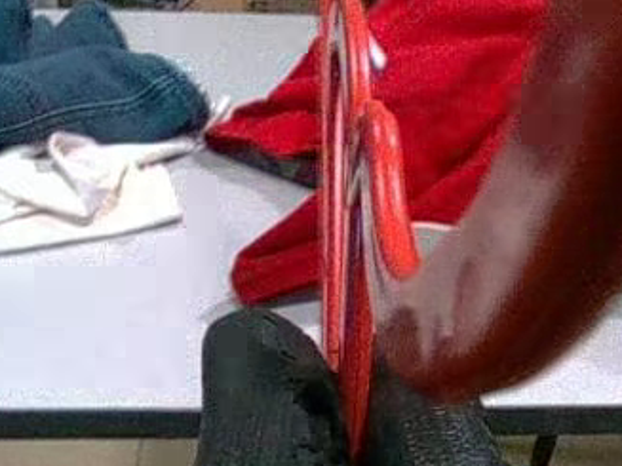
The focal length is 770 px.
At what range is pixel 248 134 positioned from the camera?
1.625ft

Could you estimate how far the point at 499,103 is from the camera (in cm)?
38.9

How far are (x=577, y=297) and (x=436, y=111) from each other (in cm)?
33.3

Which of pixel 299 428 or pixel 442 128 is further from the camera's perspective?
pixel 442 128

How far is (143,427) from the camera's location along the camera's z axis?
28.7cm

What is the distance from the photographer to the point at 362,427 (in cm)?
7.4

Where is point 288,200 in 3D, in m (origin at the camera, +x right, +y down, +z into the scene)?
(-0.015, -0.018, 0.459)

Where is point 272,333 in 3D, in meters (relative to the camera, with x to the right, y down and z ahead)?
(-0.004, 0.010, 0.079)

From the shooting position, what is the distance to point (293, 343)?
0.078 m

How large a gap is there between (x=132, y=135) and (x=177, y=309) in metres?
0.176

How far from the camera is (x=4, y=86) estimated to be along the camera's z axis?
0.433m

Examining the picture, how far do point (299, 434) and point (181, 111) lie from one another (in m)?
0.455

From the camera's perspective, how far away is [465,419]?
0.226 feet

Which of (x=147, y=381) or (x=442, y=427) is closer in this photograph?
(x=442, y=427)

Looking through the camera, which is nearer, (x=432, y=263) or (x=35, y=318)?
(x=432, y=263)

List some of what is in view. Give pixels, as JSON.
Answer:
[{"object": "red wire", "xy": [339, 126]}]

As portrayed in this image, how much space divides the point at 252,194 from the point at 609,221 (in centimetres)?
41.8

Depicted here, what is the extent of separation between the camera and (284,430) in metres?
0.064
